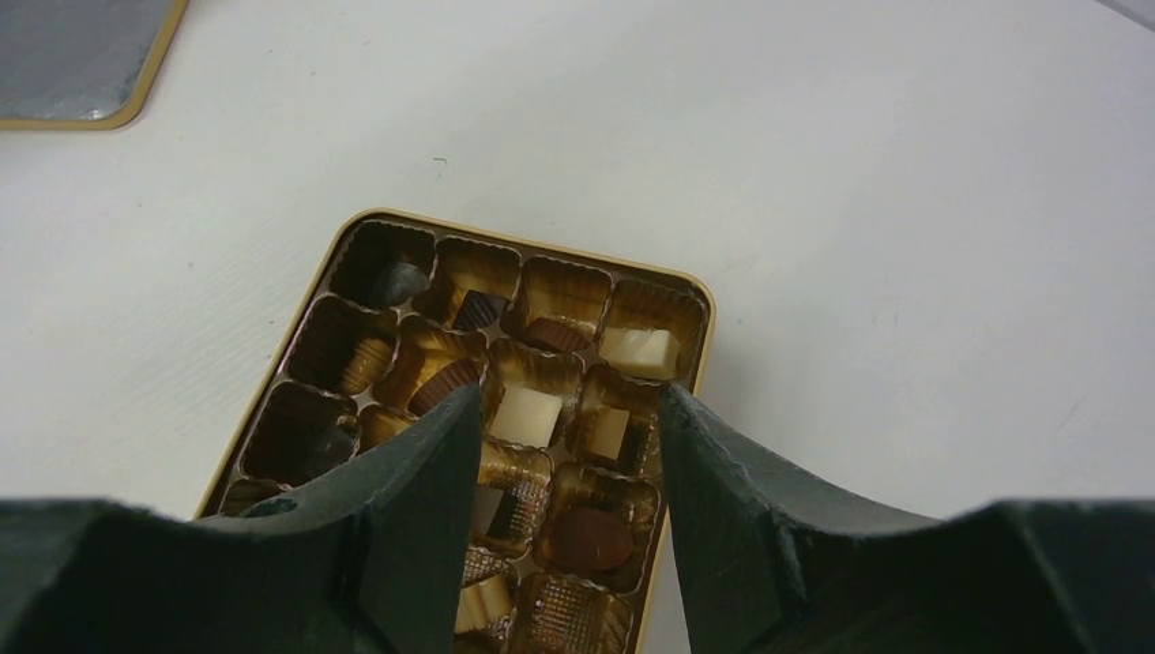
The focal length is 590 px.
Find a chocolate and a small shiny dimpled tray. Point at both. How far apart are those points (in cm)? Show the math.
Chocolate: at (467, 371), depth: about 26.9 cm
Small shiny dimpled tray: at (447, 305), depth: about 28.8 cm
Gap in the image plane: about 3.3 cm
Depth gap = 28.8 - 26.9 = 1.9 cm
Distance = sqrt(gap in the image plane^2 + depth gap^2) = sqrt(3.3^2 + 1.9^2) = 3.8 cm
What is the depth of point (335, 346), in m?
0.276
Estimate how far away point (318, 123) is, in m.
0.382
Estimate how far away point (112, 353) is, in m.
0.327
